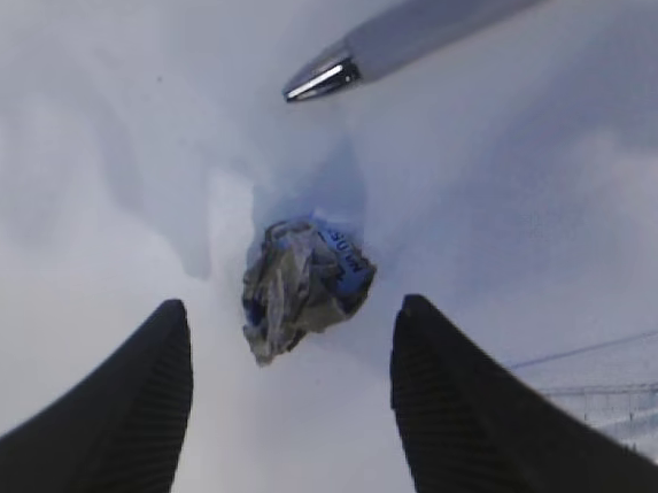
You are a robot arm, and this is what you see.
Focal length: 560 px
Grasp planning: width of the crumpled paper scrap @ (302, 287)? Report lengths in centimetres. I'd say 3.0 cm.
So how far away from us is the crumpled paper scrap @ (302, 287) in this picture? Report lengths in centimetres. 12.6 cm.
